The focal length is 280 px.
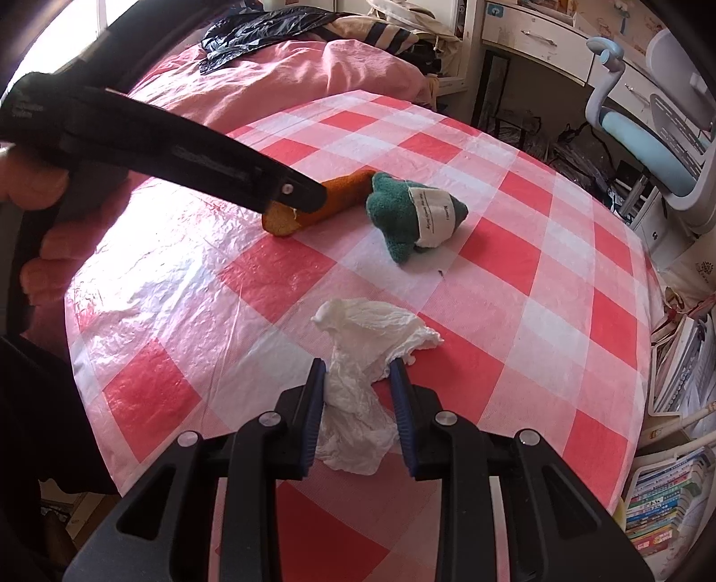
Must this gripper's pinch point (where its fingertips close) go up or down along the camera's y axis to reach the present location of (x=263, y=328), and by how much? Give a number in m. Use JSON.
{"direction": "up", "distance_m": 0.022}

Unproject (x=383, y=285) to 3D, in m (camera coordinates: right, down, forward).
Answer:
(0.015, -0.009, 0.158)

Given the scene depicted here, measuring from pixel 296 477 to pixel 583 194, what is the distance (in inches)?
15.10

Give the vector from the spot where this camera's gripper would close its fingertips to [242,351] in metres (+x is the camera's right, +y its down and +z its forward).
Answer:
(-0.061, -0.010, 0.003)

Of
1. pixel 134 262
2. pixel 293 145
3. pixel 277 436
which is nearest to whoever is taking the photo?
pixel 277 436

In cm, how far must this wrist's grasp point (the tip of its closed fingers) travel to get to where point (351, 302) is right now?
3.6

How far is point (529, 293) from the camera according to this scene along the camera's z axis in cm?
15.6

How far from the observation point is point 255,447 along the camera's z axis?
6.3 centimetres

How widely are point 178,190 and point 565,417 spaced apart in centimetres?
35.1

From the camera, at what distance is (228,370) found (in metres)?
0.126

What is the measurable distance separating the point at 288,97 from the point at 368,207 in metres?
0.321

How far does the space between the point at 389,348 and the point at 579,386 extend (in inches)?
4.78

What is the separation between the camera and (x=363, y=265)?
0.541 feet

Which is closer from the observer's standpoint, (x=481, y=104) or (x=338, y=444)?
(x=338, y=444)

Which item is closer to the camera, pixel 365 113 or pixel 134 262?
pixel 134 262

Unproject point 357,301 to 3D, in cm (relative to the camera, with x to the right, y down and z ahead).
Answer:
(0.0, 0.0, 13.6)

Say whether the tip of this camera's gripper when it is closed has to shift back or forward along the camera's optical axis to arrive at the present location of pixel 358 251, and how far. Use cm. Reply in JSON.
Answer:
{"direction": "forward", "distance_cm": 4.2}

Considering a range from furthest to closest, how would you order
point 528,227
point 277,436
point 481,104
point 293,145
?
point 481,104, point 293,145, point 528,227, point 277,436

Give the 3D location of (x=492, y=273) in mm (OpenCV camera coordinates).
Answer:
(88, -18, 165)

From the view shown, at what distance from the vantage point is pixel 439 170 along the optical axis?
231mm

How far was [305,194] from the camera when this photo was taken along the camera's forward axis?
134mm

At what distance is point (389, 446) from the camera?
0.104m

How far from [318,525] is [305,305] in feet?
0.366

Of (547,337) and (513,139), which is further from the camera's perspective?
(513,139)

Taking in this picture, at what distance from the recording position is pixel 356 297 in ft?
0.500

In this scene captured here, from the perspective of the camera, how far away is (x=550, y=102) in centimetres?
86.3

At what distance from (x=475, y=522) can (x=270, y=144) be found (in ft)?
1.076
